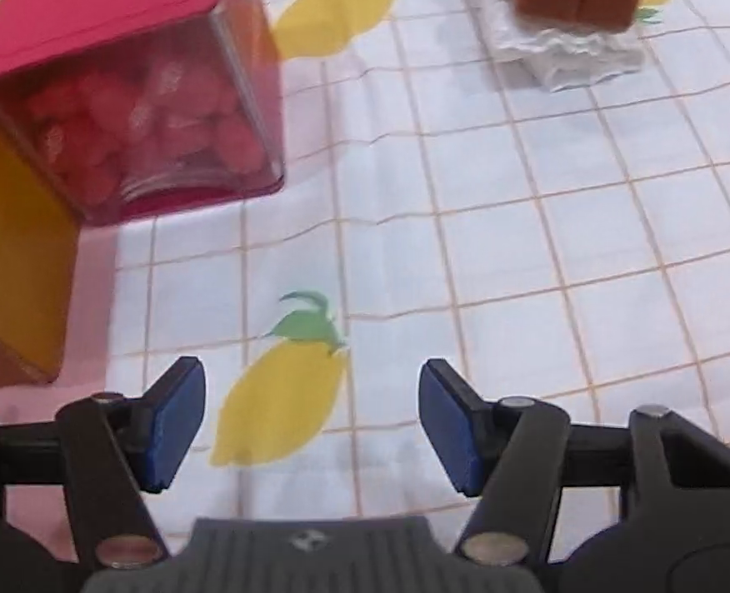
What's the front-to-back distance from the point at (x=3, y=124) to the point at (x=469, y=185), relative to the camera (m)? Round it. -> about 0.05 metres
Is the point at (x=20, y=355) less than 0.55 metres out from the lens? (Y/N) -> Y
nearer the camera? the point at (x=689, y=190) or the point at (x=545, y=459) -> the point at (x=545, y=459)
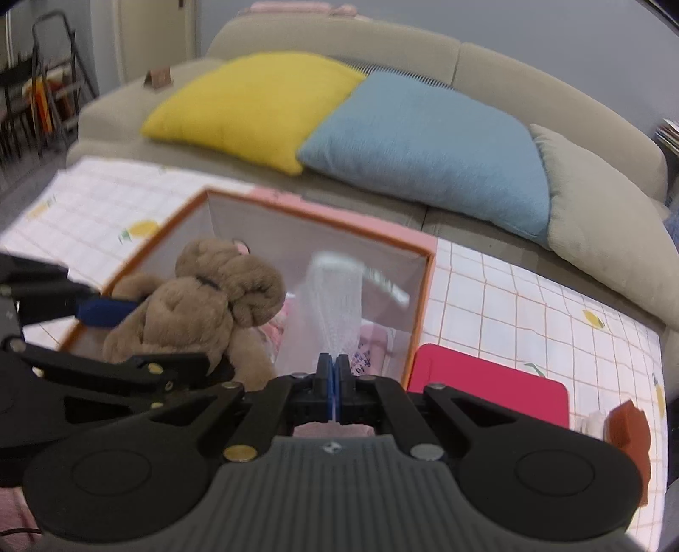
What's the front-to-back distance from the point at (x=389, y=416) to the point at (x=327, y=367), relative to the camera (m)? Round it. -> about 0.04 metres
Is the point at (x=428, y=67) less than 0.4 metres out from the lens? (Y/N) -> N
nearer the camera? the point at (x=355, y=418) or the point at (x=99, y=78) -> the point at (x=355, y=418)
